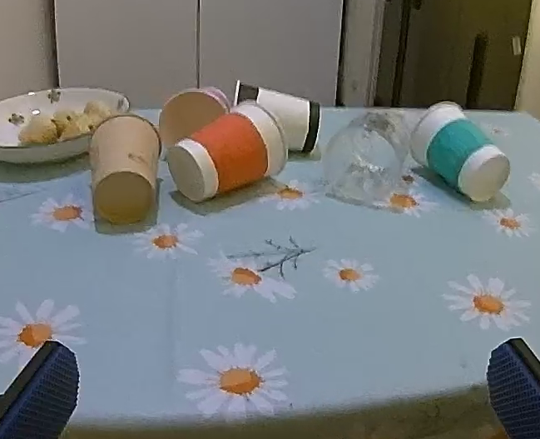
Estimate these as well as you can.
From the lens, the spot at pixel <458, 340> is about 31cm away.
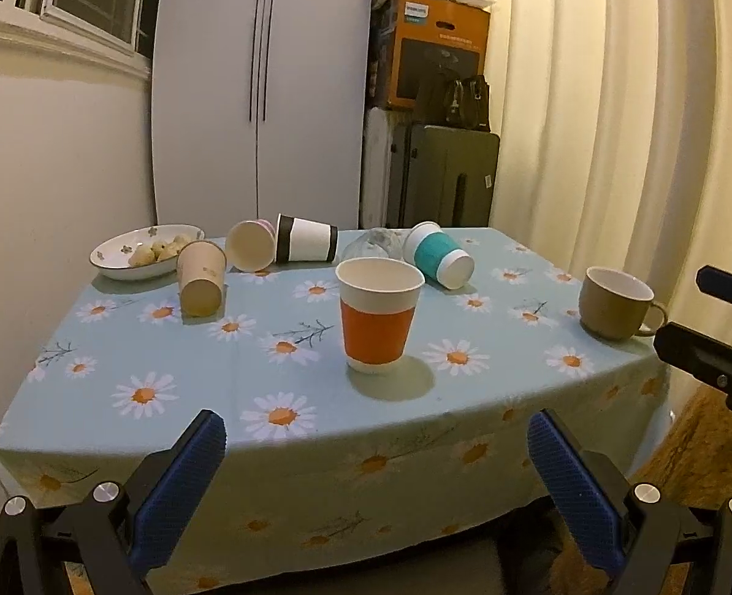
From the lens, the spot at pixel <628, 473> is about 41cm away.
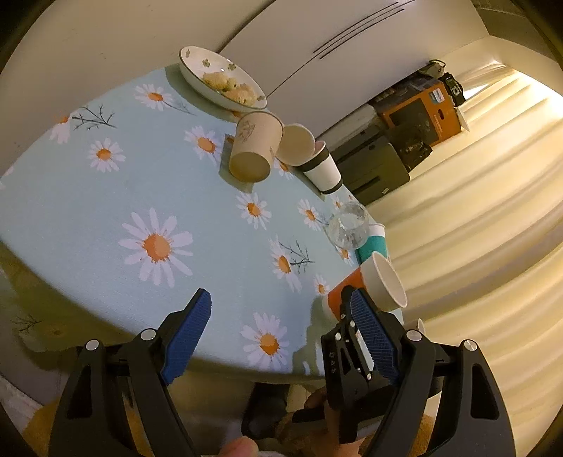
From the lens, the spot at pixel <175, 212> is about 18cm away.
